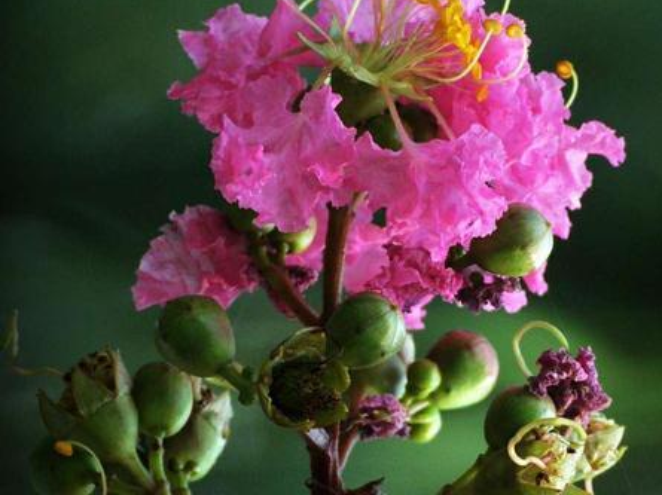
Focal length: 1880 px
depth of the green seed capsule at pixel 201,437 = 17.3 cm
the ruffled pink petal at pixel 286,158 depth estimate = 16.3 cm
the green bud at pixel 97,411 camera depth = 16.4 cm
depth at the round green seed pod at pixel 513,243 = 16.6 cm
